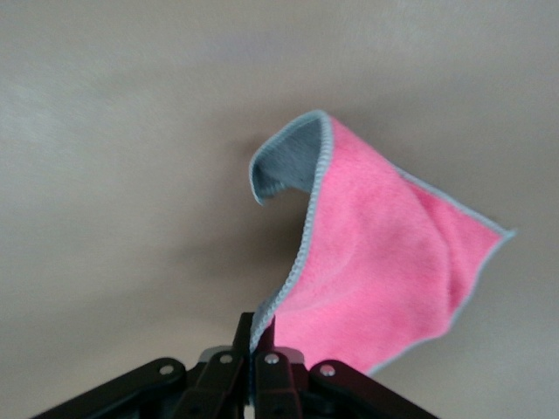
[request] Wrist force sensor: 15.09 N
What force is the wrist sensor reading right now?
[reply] 15.09 N
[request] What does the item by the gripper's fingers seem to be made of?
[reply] It seems to be made of a soft, fuzzy fabric, perhaps microfibre.
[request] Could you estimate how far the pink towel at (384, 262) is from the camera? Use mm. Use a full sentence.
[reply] Relative to the camera, the pink towel at (384, 262) sits at a depth of 237 mm.
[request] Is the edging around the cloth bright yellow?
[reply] No, the edging is bluish grey.
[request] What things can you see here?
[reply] A pink and grey cloth and a black gripper.
